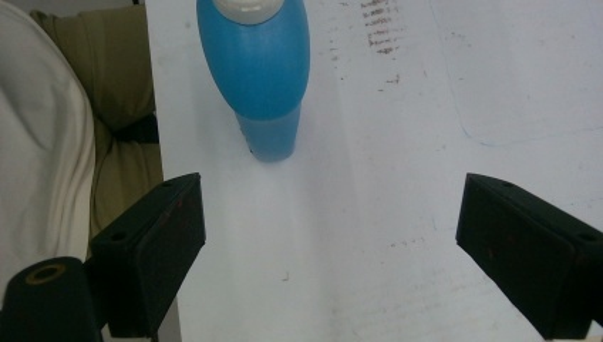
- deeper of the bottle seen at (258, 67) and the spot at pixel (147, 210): The bottle seen at (258, 67).
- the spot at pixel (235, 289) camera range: 0.284 meters.
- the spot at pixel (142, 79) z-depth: 0.475 meters.
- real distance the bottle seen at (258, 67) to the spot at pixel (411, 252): 0.236 meters.
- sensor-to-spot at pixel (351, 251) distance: 0.294 meters.
